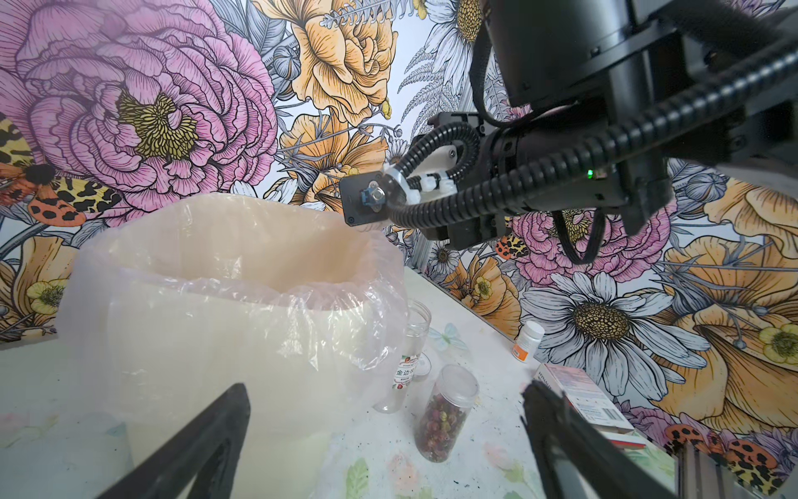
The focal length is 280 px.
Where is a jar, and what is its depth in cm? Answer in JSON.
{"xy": [455, 389], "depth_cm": 36.7}
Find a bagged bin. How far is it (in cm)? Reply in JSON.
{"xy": [228, 290], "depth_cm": 18.1}
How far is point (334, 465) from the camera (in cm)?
35.6
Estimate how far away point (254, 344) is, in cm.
18.6
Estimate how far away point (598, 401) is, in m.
0.532
